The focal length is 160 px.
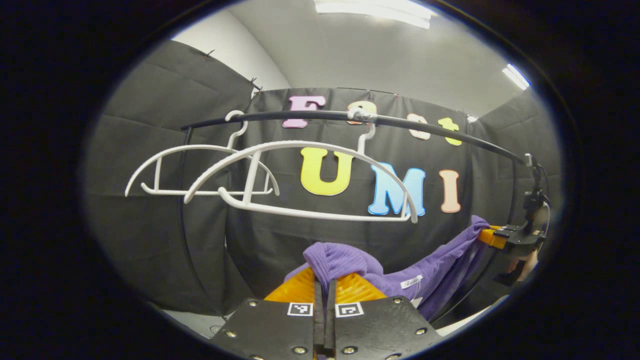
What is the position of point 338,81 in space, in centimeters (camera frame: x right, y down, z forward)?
(29.0, -187.5, 208.9)

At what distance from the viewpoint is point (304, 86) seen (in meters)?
2.29

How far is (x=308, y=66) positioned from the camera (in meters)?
1.76

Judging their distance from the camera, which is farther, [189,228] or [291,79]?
[291,79]

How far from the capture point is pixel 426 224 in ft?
2.48

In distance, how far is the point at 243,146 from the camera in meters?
1.02

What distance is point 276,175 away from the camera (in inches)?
38.19

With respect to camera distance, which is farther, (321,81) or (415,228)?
(321,81)

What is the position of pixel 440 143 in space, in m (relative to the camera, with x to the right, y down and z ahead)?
(0.828, -0.307, 0.842)

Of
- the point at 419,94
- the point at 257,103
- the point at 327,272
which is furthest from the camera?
the point at 419,94

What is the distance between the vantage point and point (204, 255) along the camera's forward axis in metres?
0.73

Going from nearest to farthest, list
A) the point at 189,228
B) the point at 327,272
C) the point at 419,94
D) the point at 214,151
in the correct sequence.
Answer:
1. the point at 327,272
2. the point at 189,228
3. the point at 214,151
4. the point at 419,94

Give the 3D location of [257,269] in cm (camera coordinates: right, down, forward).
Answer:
(-42.2, 66.4, 86.7)

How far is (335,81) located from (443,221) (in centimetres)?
260.1

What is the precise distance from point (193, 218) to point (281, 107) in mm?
1094

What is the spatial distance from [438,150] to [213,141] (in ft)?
4.98

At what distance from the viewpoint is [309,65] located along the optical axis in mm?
1732

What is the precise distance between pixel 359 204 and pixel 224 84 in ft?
4.51

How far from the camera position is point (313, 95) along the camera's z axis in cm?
108.9

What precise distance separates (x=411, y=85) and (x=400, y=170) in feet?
7.09

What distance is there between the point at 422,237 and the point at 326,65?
2532 millimetres

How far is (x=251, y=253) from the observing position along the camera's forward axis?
2.885ft

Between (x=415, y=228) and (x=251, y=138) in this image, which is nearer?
(x=415, y=228)
